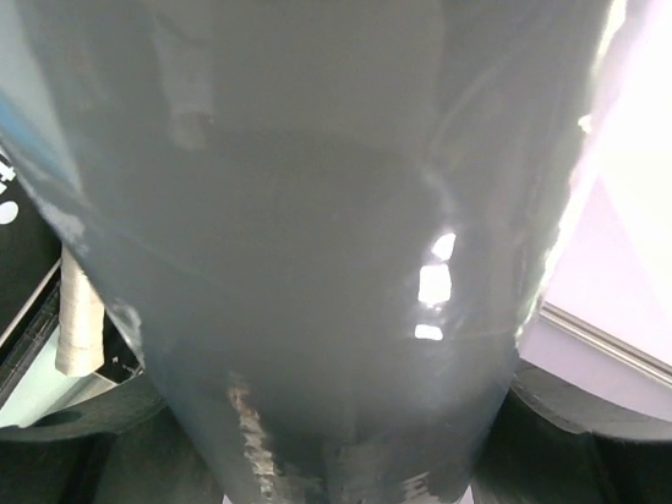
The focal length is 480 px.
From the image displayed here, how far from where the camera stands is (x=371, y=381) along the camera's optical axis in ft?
0.208

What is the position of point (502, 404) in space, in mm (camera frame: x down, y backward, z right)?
(30, -92, 33)

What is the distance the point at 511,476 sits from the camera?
9.0 cm

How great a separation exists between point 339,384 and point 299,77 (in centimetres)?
3.9

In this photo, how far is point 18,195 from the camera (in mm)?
237

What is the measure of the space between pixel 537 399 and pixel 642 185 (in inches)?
26.96

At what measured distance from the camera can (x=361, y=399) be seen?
6.5cm

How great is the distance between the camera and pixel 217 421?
0.251ft

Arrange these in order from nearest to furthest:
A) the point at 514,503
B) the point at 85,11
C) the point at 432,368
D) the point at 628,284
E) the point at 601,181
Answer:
the point at 85,11, the point at 432,368, the point at 514,503, the point at 601,181, the point at 628,284

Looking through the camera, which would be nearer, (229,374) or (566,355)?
(229,374)

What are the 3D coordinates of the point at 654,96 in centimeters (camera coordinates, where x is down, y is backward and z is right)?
(-17.9, -53.5, 36.4)

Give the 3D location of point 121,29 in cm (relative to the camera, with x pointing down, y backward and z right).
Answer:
(-1.9, -4.3, -1.9)

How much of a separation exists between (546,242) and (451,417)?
33 millimetres

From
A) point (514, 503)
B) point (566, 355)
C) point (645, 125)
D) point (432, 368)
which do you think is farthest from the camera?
point (566, 355)

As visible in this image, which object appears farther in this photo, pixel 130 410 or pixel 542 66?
pixel 130 410

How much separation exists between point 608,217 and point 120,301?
792mm

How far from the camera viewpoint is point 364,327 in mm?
58

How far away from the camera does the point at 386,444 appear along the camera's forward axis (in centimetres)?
7.3

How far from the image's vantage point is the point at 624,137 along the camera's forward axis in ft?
1.952

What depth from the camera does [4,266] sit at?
0.825 feet

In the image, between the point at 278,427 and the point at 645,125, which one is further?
the point at 645,125

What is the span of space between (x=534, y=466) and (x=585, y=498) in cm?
1.7

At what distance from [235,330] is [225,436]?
28 mm
